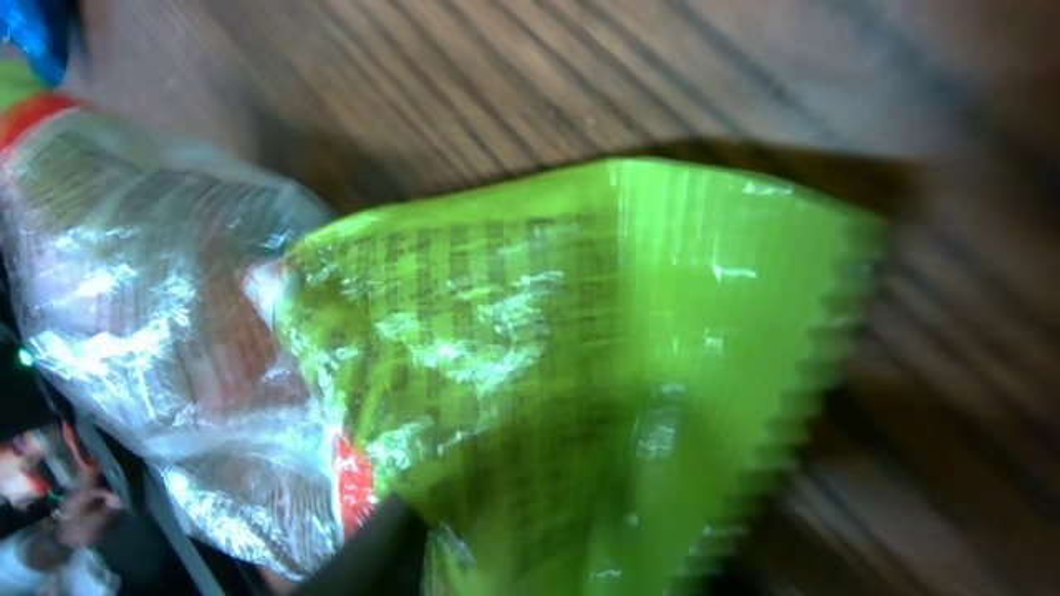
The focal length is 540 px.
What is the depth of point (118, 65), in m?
0.18
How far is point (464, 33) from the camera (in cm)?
8.7
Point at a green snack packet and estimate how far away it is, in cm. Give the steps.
Pixel: (565, 330)
Opposite edges: (307, 377), (830, 377)
Apparent size = 830 − 307 = 523 px
True size ≈ 8.2 cm
Depth = focal length × true size ÷ apparent size = 540 × 8.2 ÷ 523 = 8.5 cm
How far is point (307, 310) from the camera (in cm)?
9.4
